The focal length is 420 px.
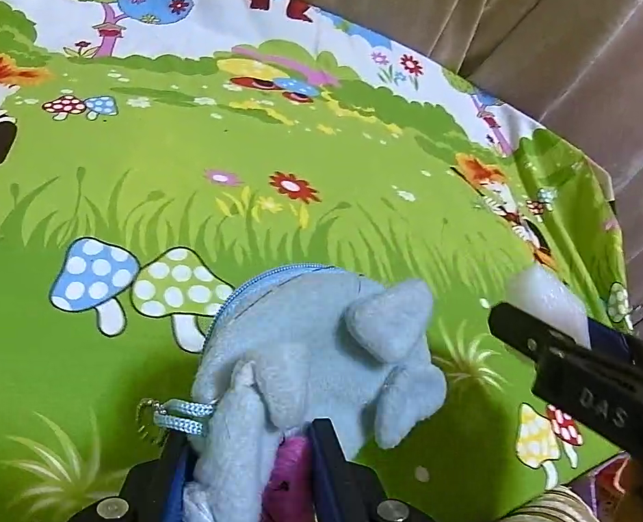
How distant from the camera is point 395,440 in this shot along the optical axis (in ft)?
0.459

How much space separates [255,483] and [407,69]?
0.660 metres

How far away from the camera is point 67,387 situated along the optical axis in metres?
0.161

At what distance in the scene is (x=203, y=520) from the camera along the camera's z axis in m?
0.080

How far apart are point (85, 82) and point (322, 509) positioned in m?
0.384

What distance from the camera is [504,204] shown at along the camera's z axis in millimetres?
522

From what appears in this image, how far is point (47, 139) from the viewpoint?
0.252 metres

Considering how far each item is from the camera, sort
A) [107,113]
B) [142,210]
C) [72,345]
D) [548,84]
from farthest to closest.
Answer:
[548,84], [107,113], [142,210], [72,345]

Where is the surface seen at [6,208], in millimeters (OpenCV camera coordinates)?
(-187, -39, 202)

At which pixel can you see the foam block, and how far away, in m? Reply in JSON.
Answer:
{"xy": [548, 290], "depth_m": 0.202}

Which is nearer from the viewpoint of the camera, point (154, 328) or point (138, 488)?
point (138, 488)

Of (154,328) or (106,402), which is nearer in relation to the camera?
(106,402)

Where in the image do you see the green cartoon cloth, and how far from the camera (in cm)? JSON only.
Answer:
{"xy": [154, 229], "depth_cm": 24.2}

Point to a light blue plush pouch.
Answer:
(312, 352)

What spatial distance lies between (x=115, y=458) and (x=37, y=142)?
23.1cm

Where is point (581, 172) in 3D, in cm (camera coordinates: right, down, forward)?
(39.8, -14.5, 54.4)

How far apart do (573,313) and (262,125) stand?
29.6cm

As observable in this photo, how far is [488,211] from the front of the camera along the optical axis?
47.8 centimetres

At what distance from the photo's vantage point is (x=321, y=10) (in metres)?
0.546

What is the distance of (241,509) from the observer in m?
0.084
